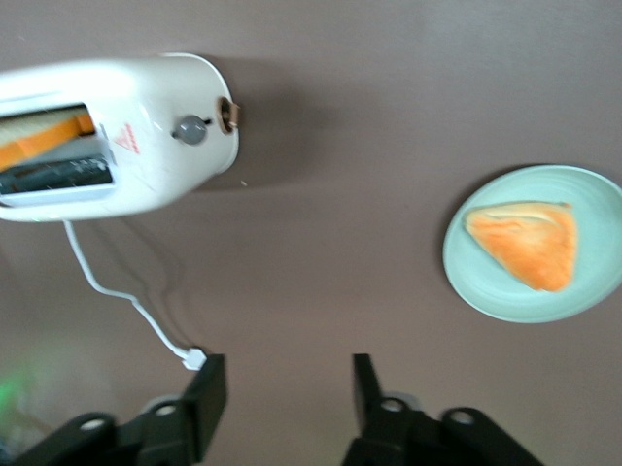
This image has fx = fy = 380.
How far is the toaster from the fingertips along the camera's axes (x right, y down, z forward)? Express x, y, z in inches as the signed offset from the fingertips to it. [-4.4, -5.9, 5.6]
